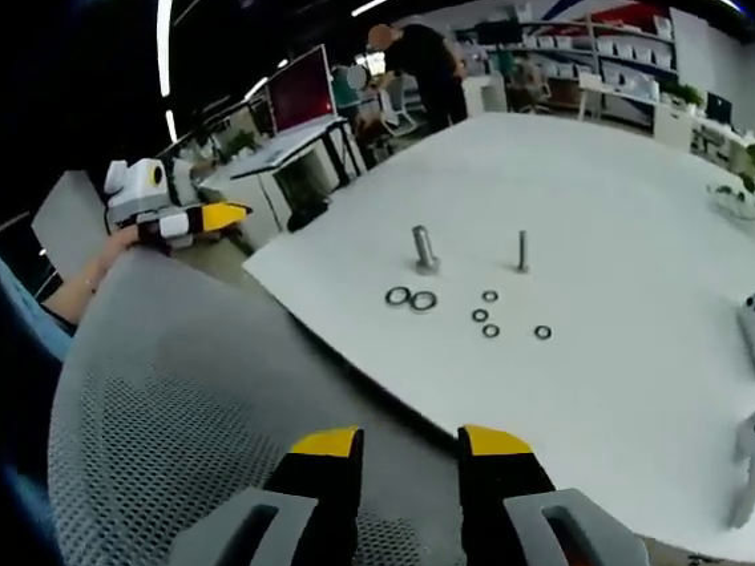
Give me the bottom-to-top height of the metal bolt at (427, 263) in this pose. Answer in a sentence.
Its top is 6.4 centimetres up.

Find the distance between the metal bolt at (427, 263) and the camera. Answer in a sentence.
That's 38.2 centimetres.

